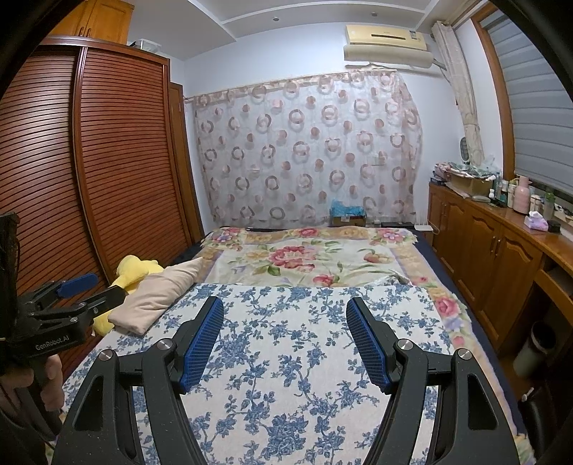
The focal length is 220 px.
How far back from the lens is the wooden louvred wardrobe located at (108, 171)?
The camera is 0.749m from the wooden louvred wardrobe located at (108, 171).
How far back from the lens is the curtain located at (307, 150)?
The camera is 1.939m from the curtain located at (307, 150).
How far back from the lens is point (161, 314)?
The camera is 0.425m from point (161, 314).
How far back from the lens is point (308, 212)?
The camera is 2.168m from point (308, 212).
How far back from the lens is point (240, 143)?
The camera is 2.020m from point (240, 143).
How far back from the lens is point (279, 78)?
The camera is 1.685m from point (279, 78).
